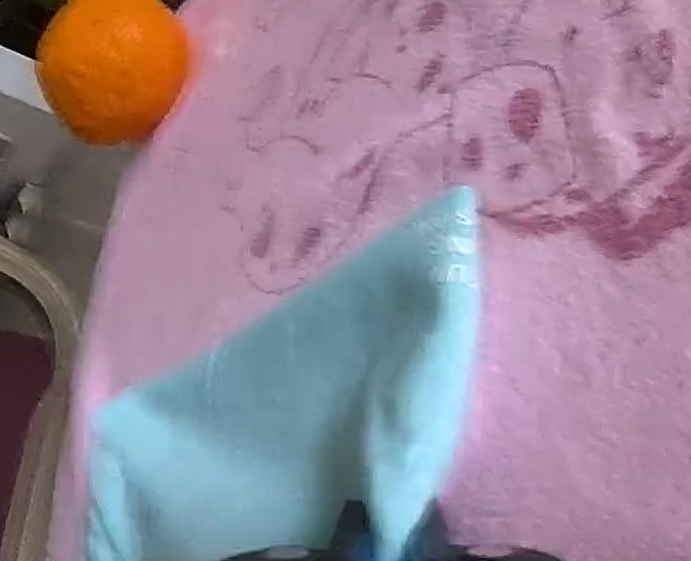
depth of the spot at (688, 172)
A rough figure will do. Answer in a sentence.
The spot at (688, 172) has a depth from the camera of 14 centimeters.
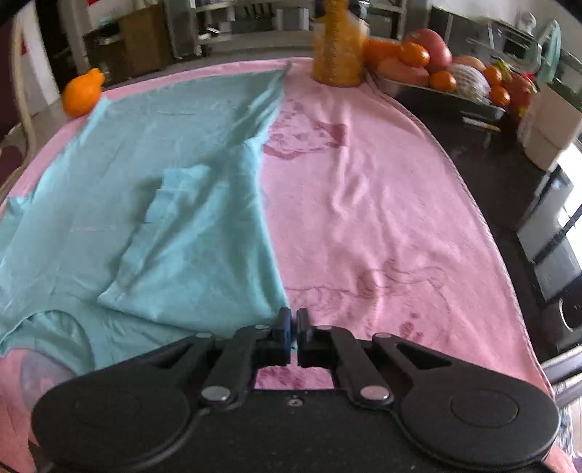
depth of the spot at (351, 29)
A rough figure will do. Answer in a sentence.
The spot at (351, 29) has a depth from the camera of 30 centimeters.
